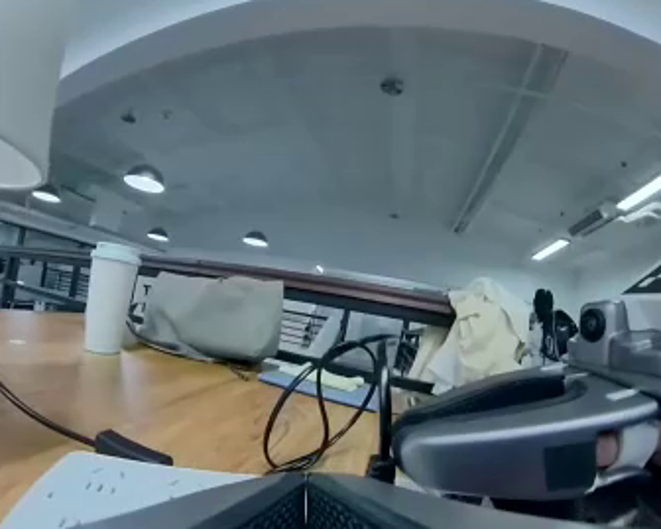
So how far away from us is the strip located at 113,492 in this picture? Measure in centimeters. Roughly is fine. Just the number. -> 9
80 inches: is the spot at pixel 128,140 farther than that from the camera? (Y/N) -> Y
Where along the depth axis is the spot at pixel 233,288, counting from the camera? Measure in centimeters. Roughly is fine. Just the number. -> 59
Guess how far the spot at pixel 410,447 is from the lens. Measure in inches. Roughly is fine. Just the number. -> 4
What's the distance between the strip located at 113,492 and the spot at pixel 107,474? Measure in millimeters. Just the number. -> 14
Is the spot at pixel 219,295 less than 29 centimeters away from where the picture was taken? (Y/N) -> N
